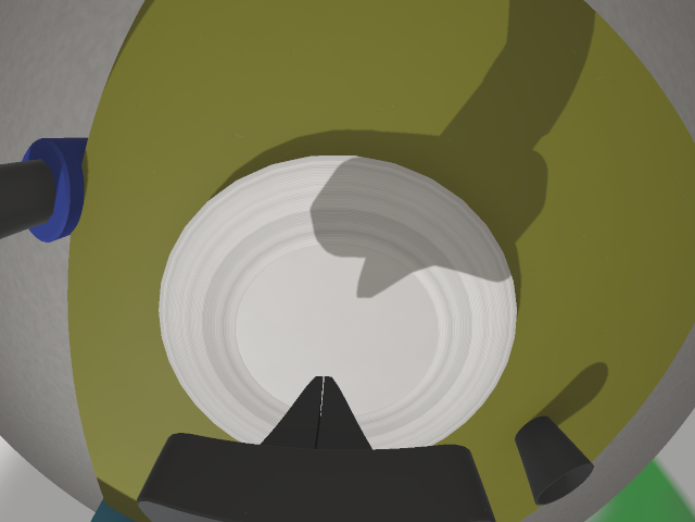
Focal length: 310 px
| pixel 501,48-the cup @ 551,460 closer to camera | Pixel 501,48 |
| the plate @ 339,300 z-depth | 8.1 in |
| pixel 240,215 camera range | 6.9 in |
